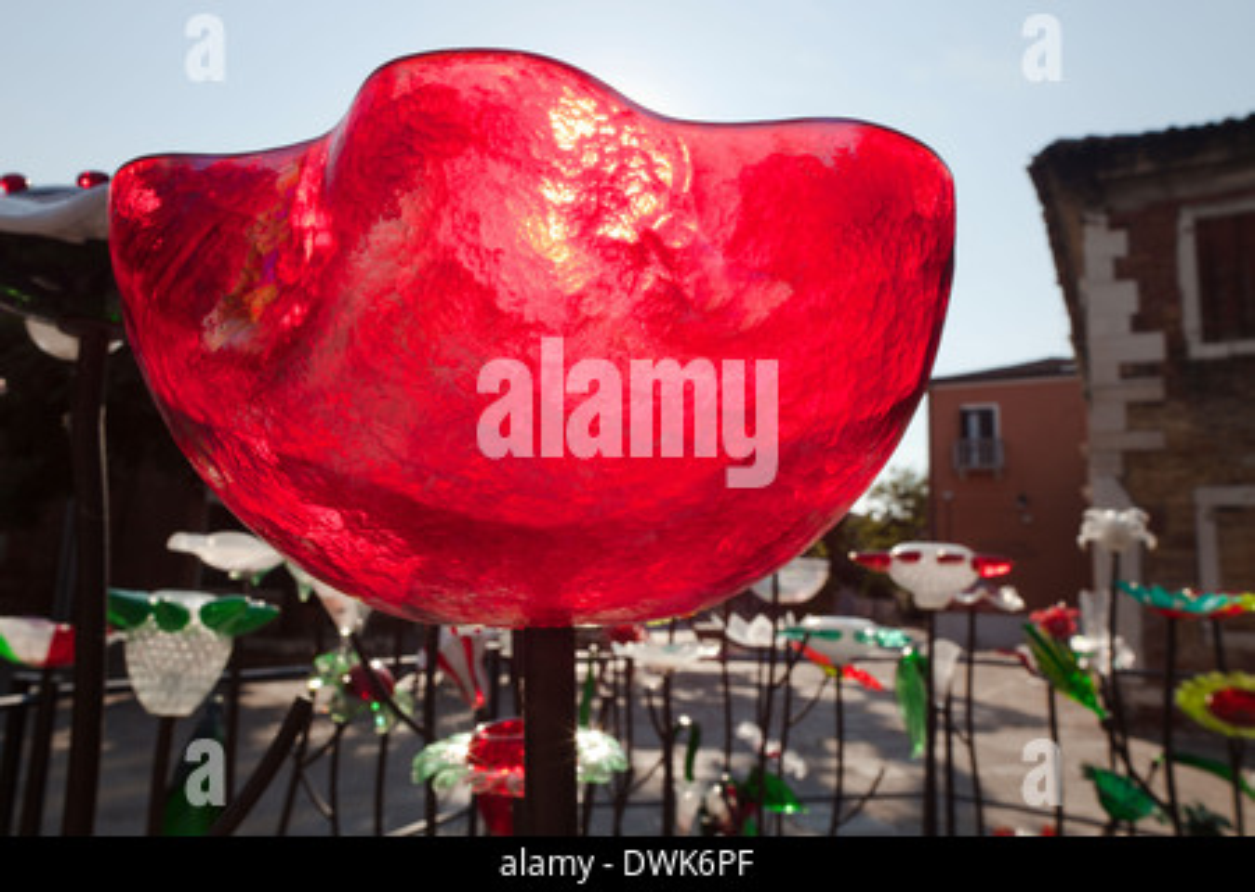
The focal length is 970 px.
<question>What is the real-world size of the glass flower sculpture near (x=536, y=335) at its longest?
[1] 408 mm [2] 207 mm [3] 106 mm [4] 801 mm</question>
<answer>1</answer>
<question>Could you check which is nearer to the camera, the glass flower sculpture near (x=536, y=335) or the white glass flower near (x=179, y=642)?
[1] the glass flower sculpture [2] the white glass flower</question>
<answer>1</answer>
